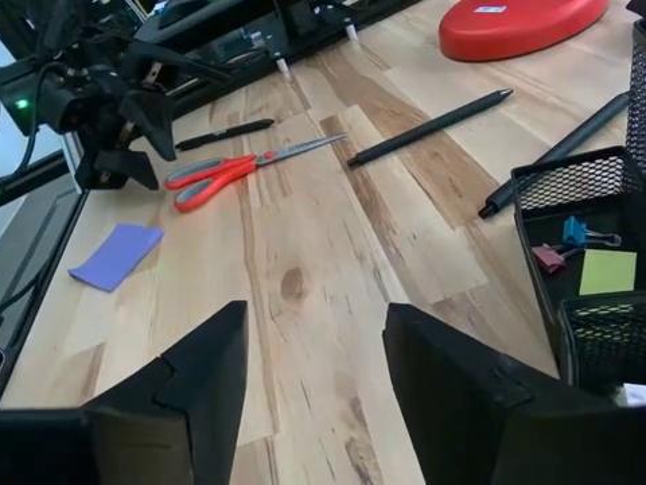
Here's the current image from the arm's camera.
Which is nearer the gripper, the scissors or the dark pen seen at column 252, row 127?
Closest is the scissors.
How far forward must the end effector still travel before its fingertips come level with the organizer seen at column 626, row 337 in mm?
Something like 39 millimetres.
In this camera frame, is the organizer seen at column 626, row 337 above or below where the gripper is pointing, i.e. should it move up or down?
Should be down.
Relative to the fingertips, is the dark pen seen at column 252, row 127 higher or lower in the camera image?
In the camera image, the dark pen seen at column 252, row 127 appears higher than the fingertips.
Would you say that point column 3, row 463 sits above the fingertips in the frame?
No.
